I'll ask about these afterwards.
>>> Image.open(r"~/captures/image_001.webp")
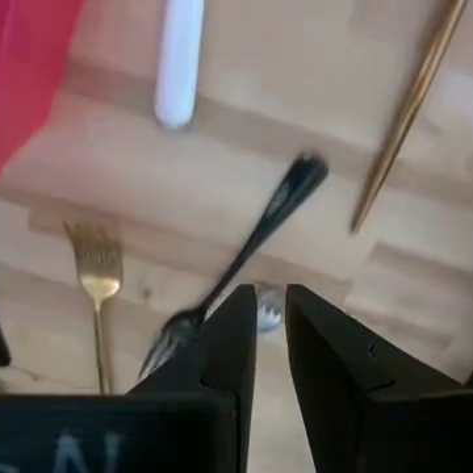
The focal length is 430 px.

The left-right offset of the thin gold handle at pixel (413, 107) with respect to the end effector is 6.8 centimeters right.
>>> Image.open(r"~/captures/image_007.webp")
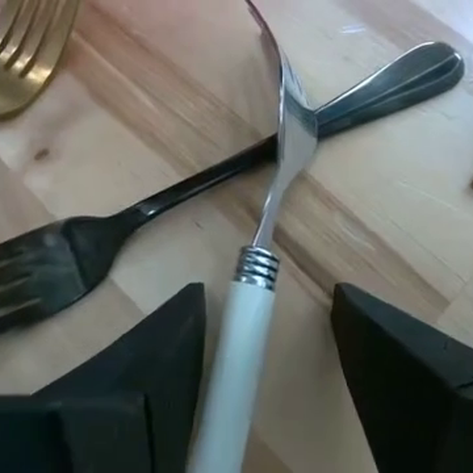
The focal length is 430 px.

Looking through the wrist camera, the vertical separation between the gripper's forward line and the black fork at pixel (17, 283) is 0.3 centimeters up.
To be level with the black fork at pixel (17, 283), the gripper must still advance 0.6 centimeters.
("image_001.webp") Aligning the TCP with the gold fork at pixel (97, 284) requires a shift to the left.
